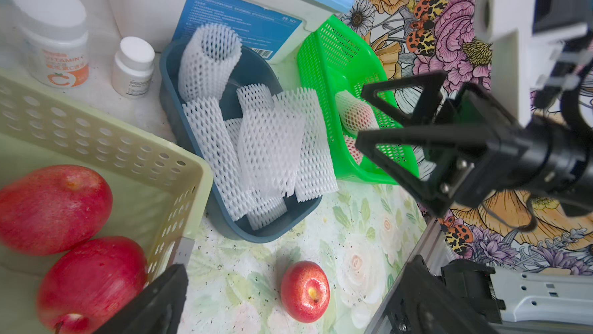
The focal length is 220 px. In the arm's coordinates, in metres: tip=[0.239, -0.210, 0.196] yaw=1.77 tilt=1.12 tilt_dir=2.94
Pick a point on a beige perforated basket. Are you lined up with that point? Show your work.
Beige perforated basket: pixel (41, 130)
Where the gripper would land if lowered straight down: (179, 281)
Offset right in the picture: about -0.135 m
Offset up in the picture: about 0.100 m
Picture right, in the arm's axes = (cos(yaw), sin(yaw)) = (cos(1.77), sin(1.77)) = (-0.198, 0.980)
Picture up, in the arm's axes = (-sin(yaw), cos(yaw)) = (-0.980, -0.198)
Move = offset right * picture right + offset up * picture up = -0.135 * (-0.198, 0.980) + 0.100 * (-0.980, -0.198) = (-0.071, -0.152) m
Goal = tip + move = (0.239, -0.210) + (-0.071, -0.152) = (0.168, -0.362) m
Length of the move = sqrt((-0.071)^2 + (-0.152)^2) = 0.168 m
Lined up (within 0.02 m)? 0.168 >= 0.02, so no
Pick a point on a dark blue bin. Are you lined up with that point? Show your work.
Dark blue bin: pixel (252, 71)
Where the gripper would land if lowered straight down: (179, 281)
Offset right in the picture: about 0.036 m
Offset up in the picture: about 0.272 m
Picture right, in the arm's axes = (cos(yaw), sin(yaw)) = (cos(1.77), sin(1.77)) = (-0.198, 0.980)
Picture up, in the arm's axes = (-sin(yaw), cos(yaw)) = (-0.980, -0.198)
Move = offset right * picture right + offset up * picture up = 0.036 * (-0.198, 0.980) + 0.272 * (-0.980, -0.198) = (-0.274, -0.019) m
Goal = tip + move = (0.239, -0.210) + (-0.274, -0.019) = (-0.035, -0.229) m
Length of the move = sqrt((-0.274)^2 + (-0.019)^2) = 0.275 m
Lined up (within 0.02 m)? 0.275 >= 0.02, so no
